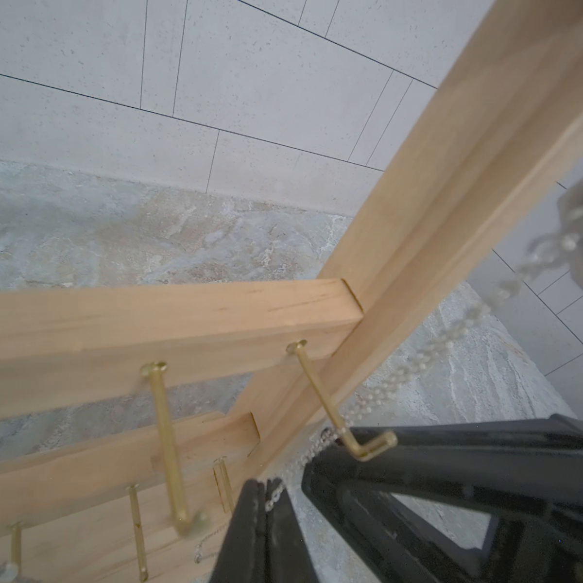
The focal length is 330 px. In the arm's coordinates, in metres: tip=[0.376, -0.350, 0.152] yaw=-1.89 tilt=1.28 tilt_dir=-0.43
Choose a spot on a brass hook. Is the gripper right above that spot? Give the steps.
Brass hook: pixel (297, 349)
Where the gripper would land: (187, 568)
Gap right in the picture: about -0.002 m
Gap up in the picture: about 0.023 m
Picture right, in the arm's axes = (cos(yaw), sin(yaw)) = (cos(-1.89), sin(-1.89)) = (-0.314, -0.949)
Picture up, in the arm's axes = (-sin(yaw), cos(yaw)) = (0.949, -0.314)
Move = gap right * picture right + gap up * picture up = -0.002 * (-0.314, -0.949) + 0.023 * (0.949, -0.314) = (0.022, -0.005) m
Target = tip + move = (0.376, -0.350) + (0.022, -0.005) = (0.398, -0.355) m
Length of the move = sqrt(0.022^2 + (-0.005)^2) = 0.023 m
Lined up (within 0.02 m)? 0.023 >= 0.02, so no
